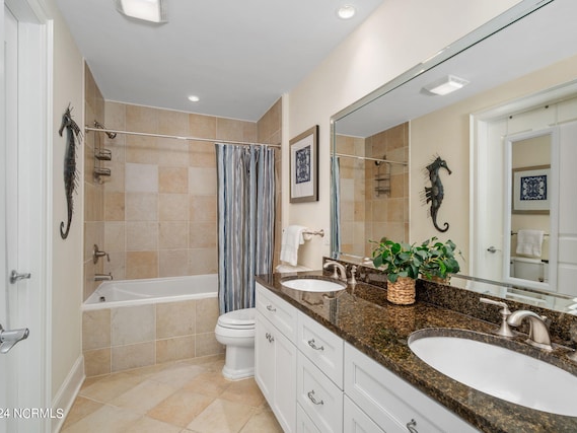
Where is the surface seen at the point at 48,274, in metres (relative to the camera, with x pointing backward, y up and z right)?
(-1.59, -0.30, -1.24)

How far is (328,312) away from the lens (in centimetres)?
124

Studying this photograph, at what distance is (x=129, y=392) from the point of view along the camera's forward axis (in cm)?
215

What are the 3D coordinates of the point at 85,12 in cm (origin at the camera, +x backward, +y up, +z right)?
(-180, 120, -119)

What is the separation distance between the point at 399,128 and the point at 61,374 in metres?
2.45

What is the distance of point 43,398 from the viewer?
1562mm

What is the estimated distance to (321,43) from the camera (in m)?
2.04

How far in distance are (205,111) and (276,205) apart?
4.61ft

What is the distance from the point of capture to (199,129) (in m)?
3.54

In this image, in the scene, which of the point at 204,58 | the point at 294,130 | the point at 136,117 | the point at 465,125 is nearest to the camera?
the point at 465,125

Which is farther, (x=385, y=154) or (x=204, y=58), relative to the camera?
(x=204, y=58)

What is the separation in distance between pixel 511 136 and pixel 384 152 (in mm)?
701

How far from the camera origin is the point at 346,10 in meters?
1.69

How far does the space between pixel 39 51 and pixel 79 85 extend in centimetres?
75

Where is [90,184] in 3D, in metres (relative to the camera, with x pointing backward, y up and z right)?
(-2.60, 0.27, -1.67)

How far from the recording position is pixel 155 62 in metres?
2.35

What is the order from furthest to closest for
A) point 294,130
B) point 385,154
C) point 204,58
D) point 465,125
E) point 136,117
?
point 136,117 > point 294,130 > point 204,58 > point 385,154 > point 465,125

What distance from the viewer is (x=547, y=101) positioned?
3.12ft

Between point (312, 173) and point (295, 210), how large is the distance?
1.62 ft

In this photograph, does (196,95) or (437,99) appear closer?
(437,99)

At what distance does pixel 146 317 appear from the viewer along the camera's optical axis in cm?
253

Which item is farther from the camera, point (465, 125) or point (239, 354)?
point (239, 354)

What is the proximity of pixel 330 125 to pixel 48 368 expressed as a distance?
2199 mm
